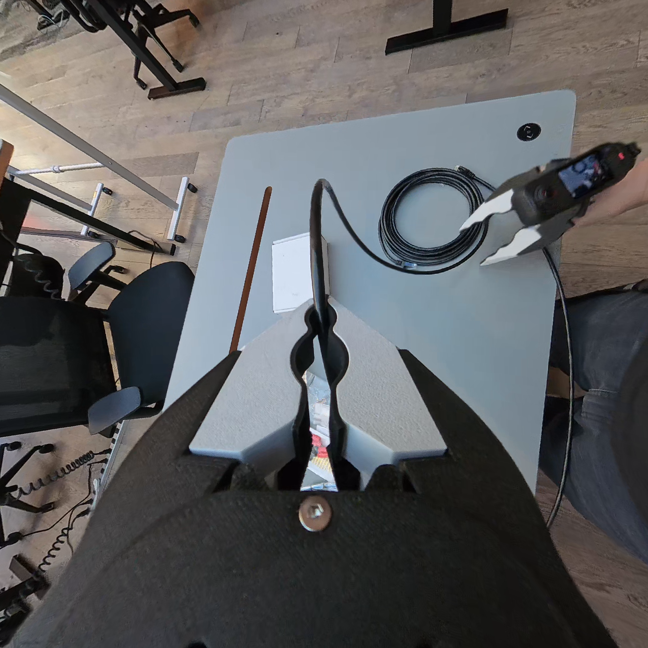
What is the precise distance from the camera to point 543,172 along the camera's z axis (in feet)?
0.950

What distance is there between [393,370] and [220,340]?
61.9 cm

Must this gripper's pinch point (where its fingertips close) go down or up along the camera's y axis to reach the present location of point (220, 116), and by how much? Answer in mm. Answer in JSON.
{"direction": "up", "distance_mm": 1407}

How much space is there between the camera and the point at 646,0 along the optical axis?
1105 millimetres

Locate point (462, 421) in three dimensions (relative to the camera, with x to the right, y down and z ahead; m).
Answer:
(0.036, 0.025, 0.071)

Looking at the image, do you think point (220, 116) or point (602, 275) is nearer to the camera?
point (602, 275)

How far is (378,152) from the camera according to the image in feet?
1.905

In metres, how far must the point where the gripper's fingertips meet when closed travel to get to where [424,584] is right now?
0.125

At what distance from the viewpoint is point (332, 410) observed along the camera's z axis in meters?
0.077

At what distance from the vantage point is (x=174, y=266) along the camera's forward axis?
1085 mm

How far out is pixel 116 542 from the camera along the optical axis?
5.0cm

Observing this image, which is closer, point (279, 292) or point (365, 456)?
point (365, 456)

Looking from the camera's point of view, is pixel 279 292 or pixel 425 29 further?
pixel 425 29

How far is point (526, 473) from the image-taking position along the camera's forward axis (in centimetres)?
41.0

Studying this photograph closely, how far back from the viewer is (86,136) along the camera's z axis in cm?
240.8

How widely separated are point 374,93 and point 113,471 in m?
2.685

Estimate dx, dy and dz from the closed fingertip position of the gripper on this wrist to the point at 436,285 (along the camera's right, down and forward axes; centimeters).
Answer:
(20.7, -5.7, 34.5)

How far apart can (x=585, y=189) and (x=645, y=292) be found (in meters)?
0.228

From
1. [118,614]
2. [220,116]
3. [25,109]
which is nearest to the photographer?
[118,614]

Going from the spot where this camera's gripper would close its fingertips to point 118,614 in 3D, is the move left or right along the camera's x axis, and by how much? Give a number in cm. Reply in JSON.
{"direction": "left", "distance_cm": 2.9}

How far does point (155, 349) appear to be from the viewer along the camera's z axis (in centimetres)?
104.0

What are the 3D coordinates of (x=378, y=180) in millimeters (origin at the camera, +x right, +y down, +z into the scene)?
(114, -302, 572)

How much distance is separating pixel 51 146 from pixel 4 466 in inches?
110.68

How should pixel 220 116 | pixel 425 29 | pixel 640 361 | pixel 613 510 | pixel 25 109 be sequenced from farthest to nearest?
pixel 220 116, pixel 425 29, pixel 25 109, pixel 613 510, pixel 640 361

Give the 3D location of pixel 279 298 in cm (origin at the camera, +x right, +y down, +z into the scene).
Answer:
(-9.0, -5.2, 54.6)

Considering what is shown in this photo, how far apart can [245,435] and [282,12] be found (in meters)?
2.755

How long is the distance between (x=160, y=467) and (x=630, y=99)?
184.7cm
